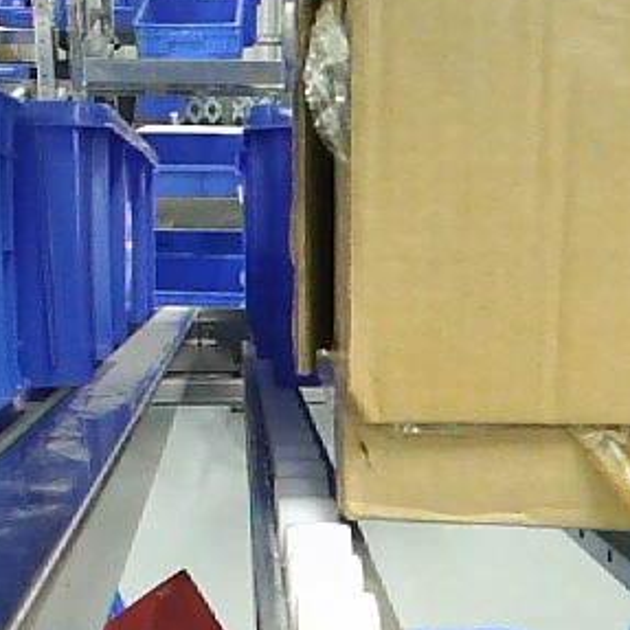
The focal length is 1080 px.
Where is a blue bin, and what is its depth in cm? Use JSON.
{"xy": [71, 159], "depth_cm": 66.9}
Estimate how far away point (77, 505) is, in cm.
39.1
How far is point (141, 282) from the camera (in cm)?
102.7
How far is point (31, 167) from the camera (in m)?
0.66
